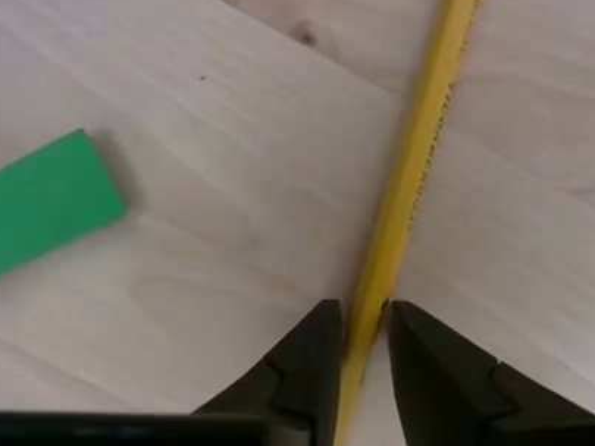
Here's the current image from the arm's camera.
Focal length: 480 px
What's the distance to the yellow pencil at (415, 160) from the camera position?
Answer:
95 mm.
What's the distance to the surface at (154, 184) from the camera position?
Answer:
102 mm.
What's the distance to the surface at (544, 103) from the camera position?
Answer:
93 mm.
